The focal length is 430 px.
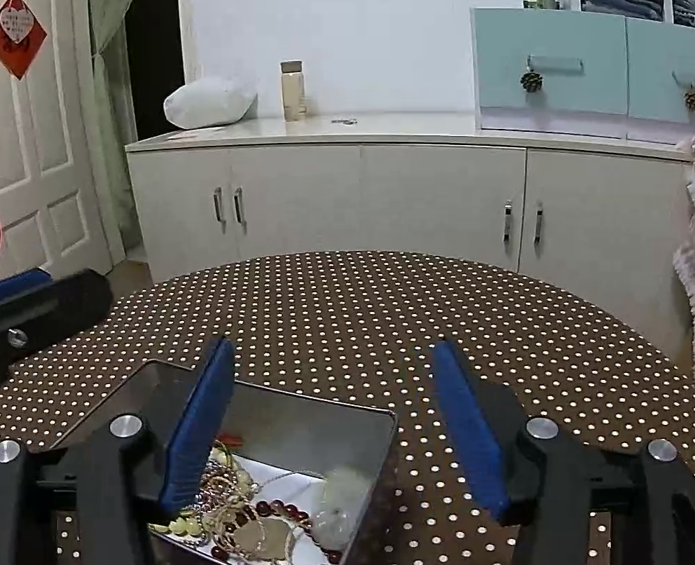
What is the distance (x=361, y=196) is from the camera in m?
0.99

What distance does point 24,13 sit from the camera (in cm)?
123.3

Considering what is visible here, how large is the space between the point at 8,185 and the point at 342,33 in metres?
1.49

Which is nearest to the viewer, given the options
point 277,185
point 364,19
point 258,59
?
point 277,185

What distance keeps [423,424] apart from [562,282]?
31.33 inches

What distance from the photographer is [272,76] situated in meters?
1.39

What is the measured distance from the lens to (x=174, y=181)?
3.786 feet

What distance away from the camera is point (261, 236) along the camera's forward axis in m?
1.14

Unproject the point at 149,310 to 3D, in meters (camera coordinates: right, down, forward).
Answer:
(-0.197, 0.032, 0.403)

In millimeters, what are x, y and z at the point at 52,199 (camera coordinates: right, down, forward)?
(-1390, -358, 1680)

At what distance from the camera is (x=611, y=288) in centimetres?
87.5

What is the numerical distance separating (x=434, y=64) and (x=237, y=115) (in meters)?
0.69

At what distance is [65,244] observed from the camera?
1799mm

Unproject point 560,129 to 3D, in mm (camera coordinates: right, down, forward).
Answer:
(491, -336, 860)

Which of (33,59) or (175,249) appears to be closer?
(175,249)

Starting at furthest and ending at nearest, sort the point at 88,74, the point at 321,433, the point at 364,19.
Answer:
the point at 88,74 → the point at 364,19 → the point at 321,433

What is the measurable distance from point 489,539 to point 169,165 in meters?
1.20

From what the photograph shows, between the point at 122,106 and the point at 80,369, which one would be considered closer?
the point at 80,369

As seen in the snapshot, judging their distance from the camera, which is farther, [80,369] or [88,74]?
[88,74]

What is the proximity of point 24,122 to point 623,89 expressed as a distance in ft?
7.13

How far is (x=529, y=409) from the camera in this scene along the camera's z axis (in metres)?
0.26

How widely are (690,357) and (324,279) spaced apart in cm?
103.6

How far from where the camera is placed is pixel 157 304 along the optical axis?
1.357 feet
